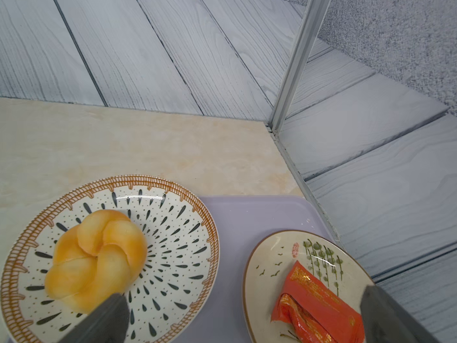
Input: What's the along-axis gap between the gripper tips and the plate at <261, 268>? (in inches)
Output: 5.1 inches
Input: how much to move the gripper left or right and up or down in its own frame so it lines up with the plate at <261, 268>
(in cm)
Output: 3.2 centimetres right / 13.0 centimetres down
